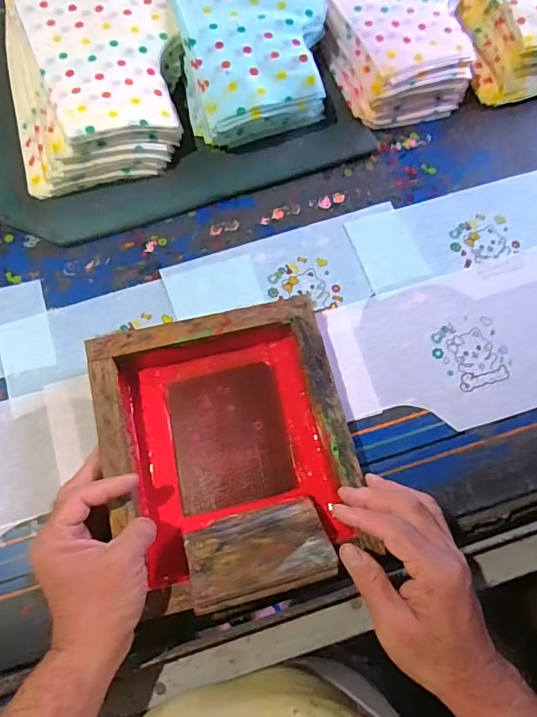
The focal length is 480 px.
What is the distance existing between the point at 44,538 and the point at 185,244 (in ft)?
1.148

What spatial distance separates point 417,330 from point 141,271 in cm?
31.5

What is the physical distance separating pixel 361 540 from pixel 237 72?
19.90 inches

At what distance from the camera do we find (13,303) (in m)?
0.523

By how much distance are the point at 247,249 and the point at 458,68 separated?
342mm

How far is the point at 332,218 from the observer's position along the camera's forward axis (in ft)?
1.940

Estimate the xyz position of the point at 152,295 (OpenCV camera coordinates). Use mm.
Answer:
(-130, -69, 534)

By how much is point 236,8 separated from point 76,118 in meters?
0.237

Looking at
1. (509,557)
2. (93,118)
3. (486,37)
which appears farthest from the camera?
(486,37)

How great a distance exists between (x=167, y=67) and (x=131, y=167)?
0.488 ft

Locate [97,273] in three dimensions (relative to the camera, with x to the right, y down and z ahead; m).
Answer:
(-0.194, -0.095, 0.544)

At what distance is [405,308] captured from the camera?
538 millimetres

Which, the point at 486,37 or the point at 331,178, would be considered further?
the point at 486,37

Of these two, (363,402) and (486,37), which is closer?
(363,402)

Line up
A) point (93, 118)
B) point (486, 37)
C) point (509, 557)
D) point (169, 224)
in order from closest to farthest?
point (509, 557) → point (93, 118) → point (169, 224) → point (486, 37)

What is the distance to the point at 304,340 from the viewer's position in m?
0.470

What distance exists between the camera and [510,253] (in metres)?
0.573

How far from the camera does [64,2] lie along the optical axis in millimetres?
582

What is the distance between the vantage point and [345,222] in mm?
586

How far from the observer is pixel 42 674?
12.16 inches

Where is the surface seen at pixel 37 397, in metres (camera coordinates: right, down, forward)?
(-0.239, 0.041, 0.482)

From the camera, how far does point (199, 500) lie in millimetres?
452

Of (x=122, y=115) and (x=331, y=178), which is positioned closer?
(x=122, y=115)
